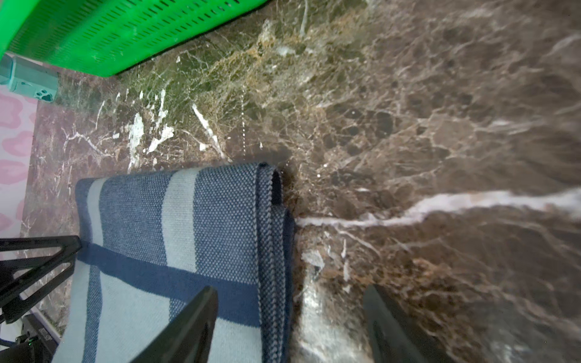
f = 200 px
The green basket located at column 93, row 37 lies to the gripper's left.
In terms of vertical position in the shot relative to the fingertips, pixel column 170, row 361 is further down.
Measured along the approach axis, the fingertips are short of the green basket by 149 mm.
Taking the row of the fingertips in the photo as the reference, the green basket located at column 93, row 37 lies above it.
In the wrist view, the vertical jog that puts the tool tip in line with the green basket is 115 mm up.
